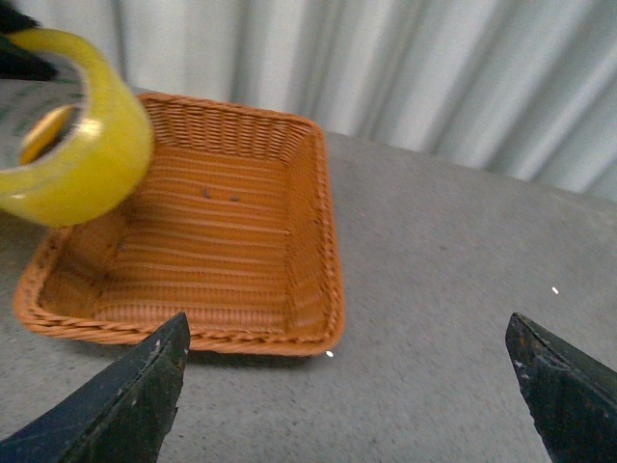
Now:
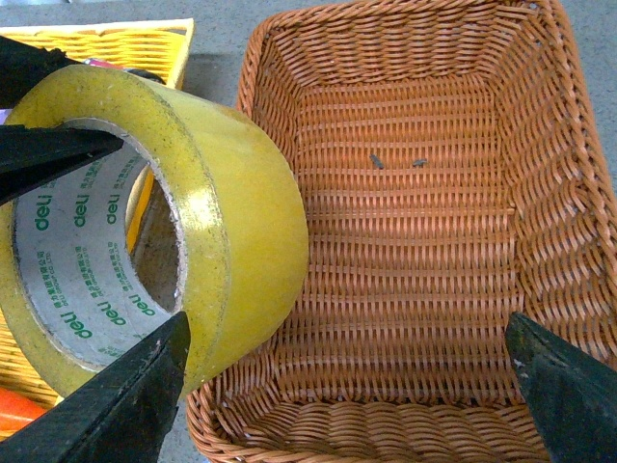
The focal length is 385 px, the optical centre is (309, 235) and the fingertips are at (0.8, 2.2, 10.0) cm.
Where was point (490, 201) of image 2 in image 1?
[275, 226]
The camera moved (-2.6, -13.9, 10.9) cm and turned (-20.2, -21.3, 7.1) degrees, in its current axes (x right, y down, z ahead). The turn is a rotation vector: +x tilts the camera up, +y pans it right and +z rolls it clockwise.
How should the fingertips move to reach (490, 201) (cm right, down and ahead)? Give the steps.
Same point in image 1: (275, 226)
Lens distortion: small
Without the rotation = (275, 226) rotated by (20.2, 21.3, -7.1) degrees = (415, 74)
Disparity in y = 74 − 201 = -127 px
Pixels from centre = 74 − 235 = -161 px
Depth = (focal length × move down − pixels from centre × move ahead) / disparity = (385 × (-13.9) − (-161) × 10.9) / (-127) = (-5351.5 − (-1754.9)) / (-127) = -3596.6 / (-127) = 28.3 cm
Right of the camera = (x − centre x) × depth / focal length = (490 − 309) × 28.3 / 385 = 13.3 cm
Down from the camera = (y − centre y) × depth / focal length = (201 − 235) × 28.3 / 385 = -2.5 cm
From the fingertips = (right, down, depth) − fingertips = (13.3, -2.5, 28.3) − (0.8, 2.2, 10.0) = (12.5, -4.7, 18.3) cm
Between the fingers? no
